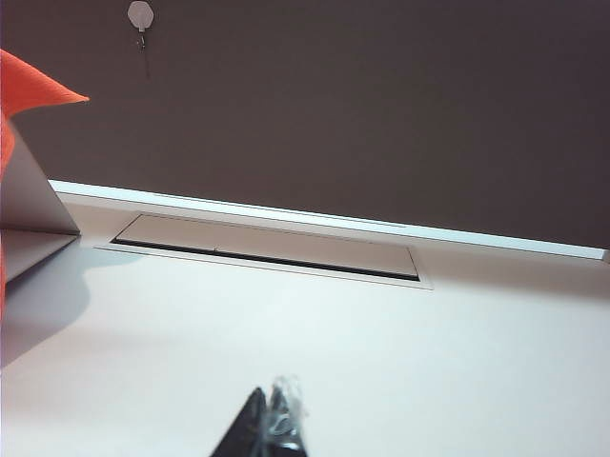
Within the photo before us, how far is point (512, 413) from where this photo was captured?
13.41 inches

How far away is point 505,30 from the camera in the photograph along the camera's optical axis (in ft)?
1.70

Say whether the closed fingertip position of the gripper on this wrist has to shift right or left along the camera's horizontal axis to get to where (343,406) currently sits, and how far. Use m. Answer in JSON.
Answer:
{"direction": "right", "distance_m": 0.034}

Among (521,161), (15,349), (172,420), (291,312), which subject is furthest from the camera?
(521,161)

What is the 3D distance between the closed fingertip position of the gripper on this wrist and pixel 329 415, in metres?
0.24

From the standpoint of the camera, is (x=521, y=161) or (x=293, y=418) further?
(x=521, y=161)

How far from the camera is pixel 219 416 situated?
0.30 metres

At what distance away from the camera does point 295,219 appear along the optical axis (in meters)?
0.63

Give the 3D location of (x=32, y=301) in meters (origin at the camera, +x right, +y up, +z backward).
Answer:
(-0.254, -0.068, -0.398)

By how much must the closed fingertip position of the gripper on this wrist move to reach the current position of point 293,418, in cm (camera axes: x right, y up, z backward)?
(-0.4, -10.0, -21.6)

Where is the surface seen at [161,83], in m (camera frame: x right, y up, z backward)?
(-0.191, 0.185, -0.560)

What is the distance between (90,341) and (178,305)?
8.4cm

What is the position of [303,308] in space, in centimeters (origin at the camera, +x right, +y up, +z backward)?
(-0.7, -8.3, -43.9)

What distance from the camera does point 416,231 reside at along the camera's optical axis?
0.63 meters

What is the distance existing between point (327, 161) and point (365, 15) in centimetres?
18.3

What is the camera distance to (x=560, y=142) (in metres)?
0.57

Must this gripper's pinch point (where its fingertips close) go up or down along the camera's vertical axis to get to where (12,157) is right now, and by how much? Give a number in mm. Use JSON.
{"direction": "up", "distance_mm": 101}

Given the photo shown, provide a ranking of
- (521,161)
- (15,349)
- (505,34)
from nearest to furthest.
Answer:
(15,349)
(505,34)
(521,161)

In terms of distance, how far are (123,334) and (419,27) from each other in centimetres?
46.5

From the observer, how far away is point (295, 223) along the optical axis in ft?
2.07

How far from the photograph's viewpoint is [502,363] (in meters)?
0.40

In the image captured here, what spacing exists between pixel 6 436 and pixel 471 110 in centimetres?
56.5

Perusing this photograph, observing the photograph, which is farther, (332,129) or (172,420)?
(332,129)

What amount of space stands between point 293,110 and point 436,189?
0.23m

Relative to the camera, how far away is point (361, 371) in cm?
36.5

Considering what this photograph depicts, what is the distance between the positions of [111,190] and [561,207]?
0.64 m

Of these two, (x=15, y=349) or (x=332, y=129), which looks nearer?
(x=15, y=349)
